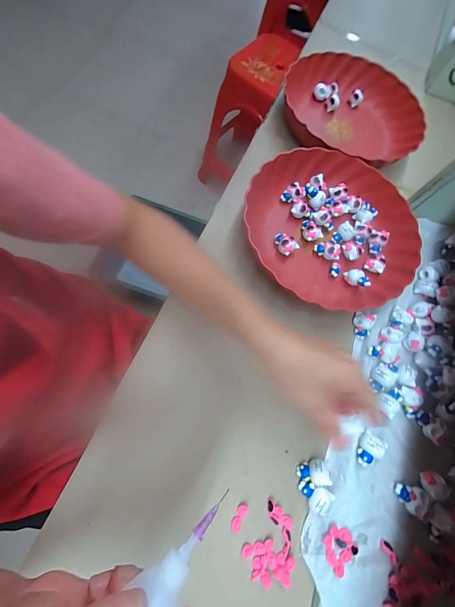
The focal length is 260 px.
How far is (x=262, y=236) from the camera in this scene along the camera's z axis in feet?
1.215

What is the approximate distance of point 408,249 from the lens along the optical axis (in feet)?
1.201

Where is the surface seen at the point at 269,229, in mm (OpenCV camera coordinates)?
(62, -109, 383)

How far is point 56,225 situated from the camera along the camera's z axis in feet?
0.710

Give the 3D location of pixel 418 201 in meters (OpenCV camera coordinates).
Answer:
(0.282, -0.151, 0.385)

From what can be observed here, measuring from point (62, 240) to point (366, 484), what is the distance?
39.9cm

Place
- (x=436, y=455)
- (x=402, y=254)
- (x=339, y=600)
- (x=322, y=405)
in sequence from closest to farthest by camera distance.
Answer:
(x=322, y=405)
(x=339, y=600)
(x=436, y=455)
(x=402, y=254)

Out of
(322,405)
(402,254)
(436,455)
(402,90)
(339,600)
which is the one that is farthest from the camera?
(402,90)

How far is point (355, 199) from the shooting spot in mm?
400

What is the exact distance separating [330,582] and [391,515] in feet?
0.296

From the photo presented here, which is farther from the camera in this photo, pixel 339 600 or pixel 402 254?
pixel 402 254

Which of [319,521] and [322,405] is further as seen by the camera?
[319,521]

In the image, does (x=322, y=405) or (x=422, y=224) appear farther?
(x=422, y=224)

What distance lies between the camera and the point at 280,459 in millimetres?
301

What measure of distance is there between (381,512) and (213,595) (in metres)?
0.189

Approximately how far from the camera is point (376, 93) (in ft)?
1.608

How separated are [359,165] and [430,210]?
0.412ft

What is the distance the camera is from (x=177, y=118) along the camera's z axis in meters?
1.171

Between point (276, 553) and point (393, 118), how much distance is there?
70.0 cm

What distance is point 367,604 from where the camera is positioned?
24.8 centimetres

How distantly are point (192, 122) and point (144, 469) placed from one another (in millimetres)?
1337

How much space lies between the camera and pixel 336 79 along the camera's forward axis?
493 mm

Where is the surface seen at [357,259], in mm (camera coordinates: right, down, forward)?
(191, -65, 383)
